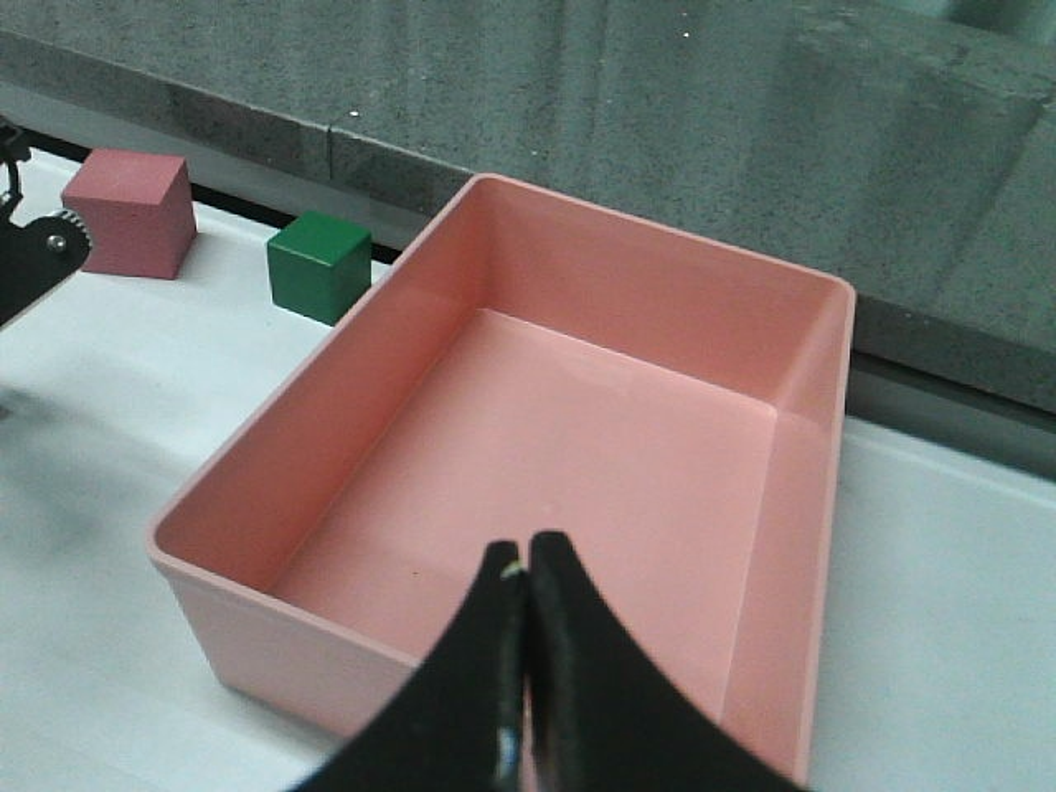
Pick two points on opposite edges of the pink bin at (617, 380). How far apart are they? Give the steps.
True span: about 25.2 cm
Edge pixels: (236, 436), (832, 496)
Span in pixels = sqrt((832 - 236)^2 + (496 - 436)^2) = 599 px
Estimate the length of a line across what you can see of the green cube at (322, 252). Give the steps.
True span: about 6.6 cm
Edge pixels: (302, 313), (334, 218)
Span in pixels = sqrt((334 - 302)^2 + (313 - 218)^2) = 100 px
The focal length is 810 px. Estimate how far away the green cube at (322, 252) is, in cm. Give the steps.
Distance from the camera = focal length * true span / span in pixels = 810 * 6.6 / 100 = 53.5 cm
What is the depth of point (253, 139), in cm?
55.8
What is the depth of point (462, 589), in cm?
39.6
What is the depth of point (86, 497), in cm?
41.5
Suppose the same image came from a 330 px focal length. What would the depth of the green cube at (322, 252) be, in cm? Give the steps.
Distance from the camera = focal length * true span / span in pixels = 330 * 6.6 / 100 = 21.8 cm
